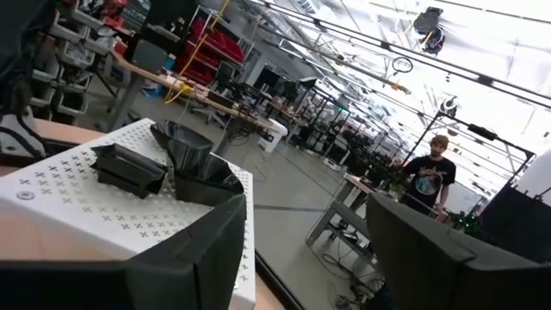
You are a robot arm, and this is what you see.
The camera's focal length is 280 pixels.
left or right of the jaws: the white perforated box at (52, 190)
That's left.
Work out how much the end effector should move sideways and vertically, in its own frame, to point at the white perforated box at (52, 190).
It's 0.18 metres to the left and 0.04 metres down in the gripper's frame.
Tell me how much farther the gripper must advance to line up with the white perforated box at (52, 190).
About 0.09 metres along the axis.
